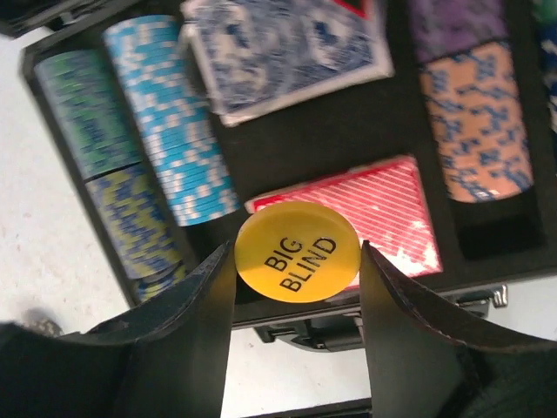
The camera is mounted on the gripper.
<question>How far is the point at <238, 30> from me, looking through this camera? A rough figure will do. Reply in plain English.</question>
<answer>In this image, the depth of the point at <238, 30> is roughly 19 centimeters.</answer>
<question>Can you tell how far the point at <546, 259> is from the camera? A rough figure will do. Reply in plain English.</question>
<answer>The camera sees the point at <546, 259> at a depth of 19 centimeters.</answer>
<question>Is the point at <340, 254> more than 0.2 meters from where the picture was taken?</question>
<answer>no</answer>
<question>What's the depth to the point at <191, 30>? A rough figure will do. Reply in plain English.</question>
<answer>The point at <191, 30> is at a depth of 19 centimeters.</answer>
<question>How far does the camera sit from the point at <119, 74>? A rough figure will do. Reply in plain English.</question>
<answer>The camera is separated from the point at <119, 74> by 21 centimeters.</answer>
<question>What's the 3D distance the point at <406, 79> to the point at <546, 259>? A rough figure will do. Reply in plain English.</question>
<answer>Between the point at <406, 79> and the point at <546, 259>, the distance is 12 centimeters.</answer>
